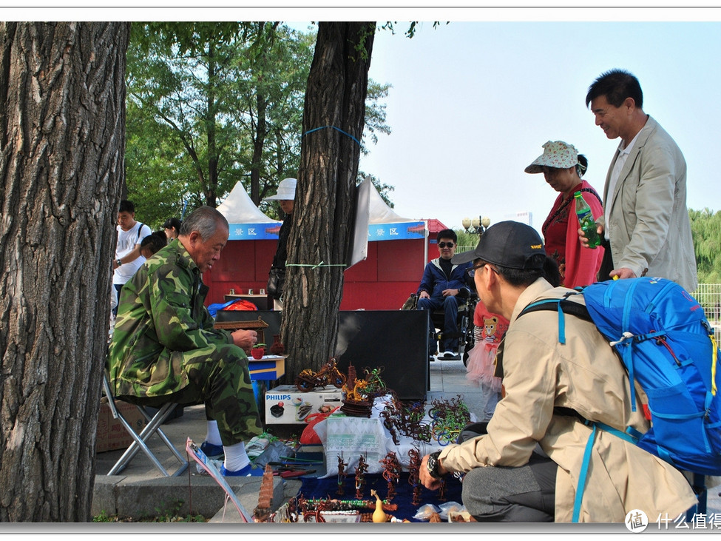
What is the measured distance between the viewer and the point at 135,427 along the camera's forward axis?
4.85 meters

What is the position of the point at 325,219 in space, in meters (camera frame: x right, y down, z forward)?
(-0.29, -0.42, 5.21)

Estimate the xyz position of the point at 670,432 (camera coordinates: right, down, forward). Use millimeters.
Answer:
(996, 521, 2056)

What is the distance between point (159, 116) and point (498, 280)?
68.8 feet

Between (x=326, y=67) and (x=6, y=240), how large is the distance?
140 inches

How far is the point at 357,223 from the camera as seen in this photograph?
547 centimetres

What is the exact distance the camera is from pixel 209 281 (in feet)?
64.1

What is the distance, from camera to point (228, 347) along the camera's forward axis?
372cm

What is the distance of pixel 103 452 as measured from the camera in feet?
14.8

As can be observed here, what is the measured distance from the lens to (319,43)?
5.37 metres

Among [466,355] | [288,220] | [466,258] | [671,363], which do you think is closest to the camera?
[671,363]

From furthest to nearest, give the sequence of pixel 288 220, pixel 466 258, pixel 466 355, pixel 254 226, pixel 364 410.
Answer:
pixel 254 226 → pixel 466 355 → pixel 288 220 → pixel 364 410 → pixel 466 258

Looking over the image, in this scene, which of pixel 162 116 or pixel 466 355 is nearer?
pixel 466 355

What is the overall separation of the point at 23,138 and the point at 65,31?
1.43 ft

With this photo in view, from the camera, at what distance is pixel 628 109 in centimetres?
335

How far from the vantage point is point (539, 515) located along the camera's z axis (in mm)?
2271

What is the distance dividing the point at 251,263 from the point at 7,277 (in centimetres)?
1713

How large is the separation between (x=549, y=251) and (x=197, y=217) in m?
2.33

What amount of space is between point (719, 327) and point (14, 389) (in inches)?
161

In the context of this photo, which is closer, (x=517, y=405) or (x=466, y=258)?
(x=517, y=405)

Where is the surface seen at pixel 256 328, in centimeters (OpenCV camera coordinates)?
(-79, 45, 484)

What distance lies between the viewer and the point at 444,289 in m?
8.03

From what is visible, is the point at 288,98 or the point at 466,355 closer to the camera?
the point at 466,355
